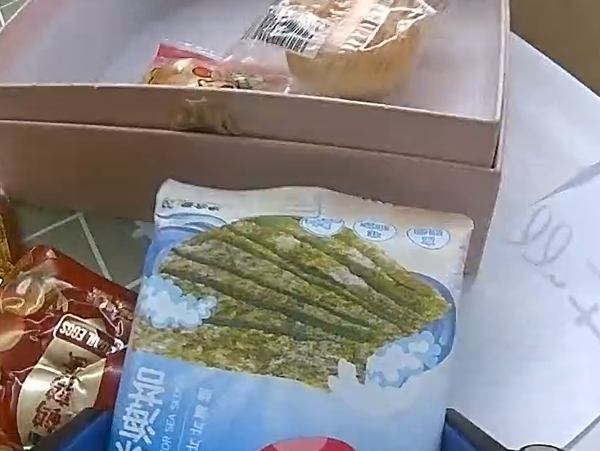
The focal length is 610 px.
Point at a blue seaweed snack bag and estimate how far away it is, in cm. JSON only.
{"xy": [275, 438], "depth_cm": 12.6}
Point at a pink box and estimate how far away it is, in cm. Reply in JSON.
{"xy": [61, 116], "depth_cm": 20.0}
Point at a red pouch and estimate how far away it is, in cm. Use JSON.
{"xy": [43, 357], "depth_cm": 18.5}
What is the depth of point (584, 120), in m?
0.240
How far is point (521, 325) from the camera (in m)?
0.190
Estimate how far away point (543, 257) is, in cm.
20.4
